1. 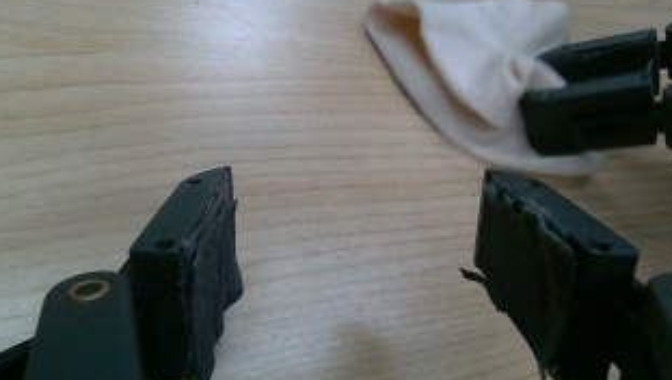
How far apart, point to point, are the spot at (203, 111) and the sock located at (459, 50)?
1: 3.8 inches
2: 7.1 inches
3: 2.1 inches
1
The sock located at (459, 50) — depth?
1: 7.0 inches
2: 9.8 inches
1
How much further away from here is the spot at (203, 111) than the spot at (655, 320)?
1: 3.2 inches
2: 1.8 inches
1
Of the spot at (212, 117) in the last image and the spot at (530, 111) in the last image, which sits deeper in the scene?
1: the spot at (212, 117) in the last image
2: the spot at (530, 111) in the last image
2
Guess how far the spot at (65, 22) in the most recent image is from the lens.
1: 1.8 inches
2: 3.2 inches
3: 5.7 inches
3
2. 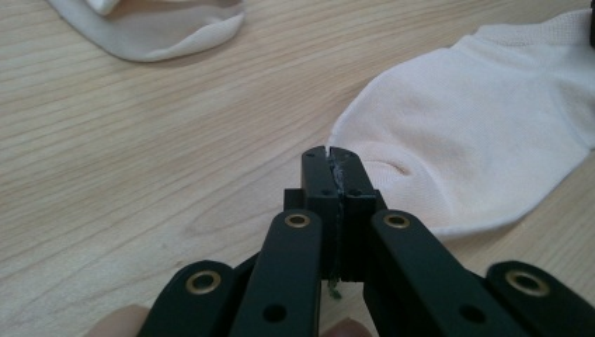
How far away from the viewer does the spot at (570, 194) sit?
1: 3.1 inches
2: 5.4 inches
2
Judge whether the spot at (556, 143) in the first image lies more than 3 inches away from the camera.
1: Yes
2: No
1
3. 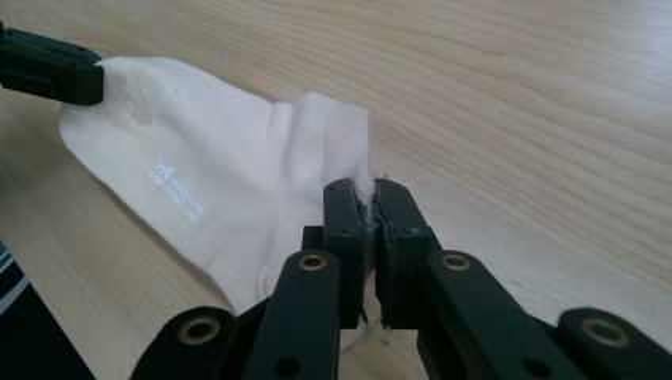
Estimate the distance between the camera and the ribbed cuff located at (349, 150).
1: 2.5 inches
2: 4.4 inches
2
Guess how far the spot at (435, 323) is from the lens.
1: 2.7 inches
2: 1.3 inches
1
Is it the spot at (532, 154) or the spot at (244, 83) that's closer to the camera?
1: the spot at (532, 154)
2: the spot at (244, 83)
1
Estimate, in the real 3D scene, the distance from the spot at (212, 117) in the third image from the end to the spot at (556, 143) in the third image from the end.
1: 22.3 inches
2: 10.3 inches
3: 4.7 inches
3
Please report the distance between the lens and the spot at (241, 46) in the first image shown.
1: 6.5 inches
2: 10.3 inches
1
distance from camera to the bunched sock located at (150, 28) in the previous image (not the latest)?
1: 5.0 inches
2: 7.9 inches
1
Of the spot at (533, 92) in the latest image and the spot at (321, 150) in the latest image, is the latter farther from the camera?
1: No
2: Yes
1
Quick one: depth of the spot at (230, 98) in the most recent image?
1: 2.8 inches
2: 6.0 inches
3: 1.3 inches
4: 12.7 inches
2
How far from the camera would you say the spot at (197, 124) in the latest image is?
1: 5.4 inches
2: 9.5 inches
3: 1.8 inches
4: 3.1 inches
1
